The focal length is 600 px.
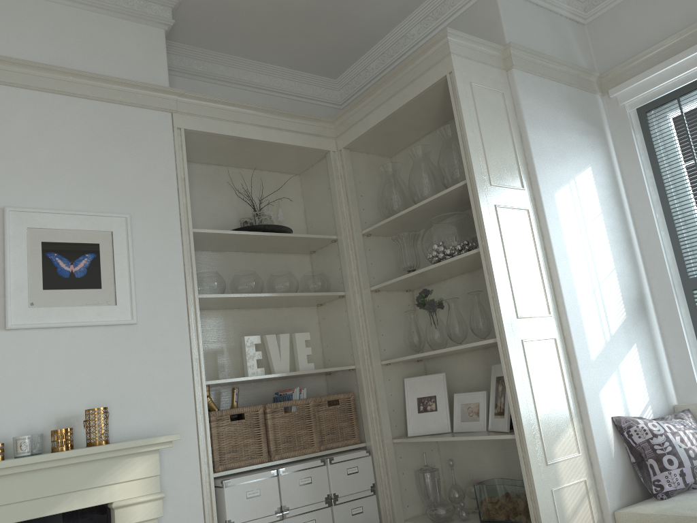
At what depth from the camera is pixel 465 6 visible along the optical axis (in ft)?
10.7

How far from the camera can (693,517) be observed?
2.31 metres

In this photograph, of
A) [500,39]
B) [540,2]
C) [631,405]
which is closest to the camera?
[631,405]

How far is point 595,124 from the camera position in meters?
3.34

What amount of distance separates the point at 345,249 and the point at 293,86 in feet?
4.18

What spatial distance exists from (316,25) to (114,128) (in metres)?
1.37

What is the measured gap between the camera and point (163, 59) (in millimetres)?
3027

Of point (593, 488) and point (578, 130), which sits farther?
point (578, 130)

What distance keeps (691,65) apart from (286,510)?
9.74 ft

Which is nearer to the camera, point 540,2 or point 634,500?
point 634,500

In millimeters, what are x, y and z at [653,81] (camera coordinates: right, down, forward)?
(1633, -965, 3237)

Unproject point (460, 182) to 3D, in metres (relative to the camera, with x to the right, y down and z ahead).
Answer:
(0.55, -0.39, 2.97)

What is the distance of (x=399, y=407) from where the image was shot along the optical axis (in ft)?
10.8

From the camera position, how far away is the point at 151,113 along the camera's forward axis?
2.91 m

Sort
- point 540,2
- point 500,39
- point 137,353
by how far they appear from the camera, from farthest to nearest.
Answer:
point 540,2
point 500,39
point 137,353

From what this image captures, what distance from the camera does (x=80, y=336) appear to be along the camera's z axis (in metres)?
2.47

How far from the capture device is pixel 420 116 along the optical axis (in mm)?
3226

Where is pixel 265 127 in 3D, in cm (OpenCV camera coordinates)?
(-45, -73, 327)

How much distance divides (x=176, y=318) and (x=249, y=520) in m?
0.95

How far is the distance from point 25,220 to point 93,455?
0.99m

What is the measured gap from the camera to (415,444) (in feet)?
10.8

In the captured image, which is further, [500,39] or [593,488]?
[500,39]

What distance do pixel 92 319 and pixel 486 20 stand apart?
95.2 inches
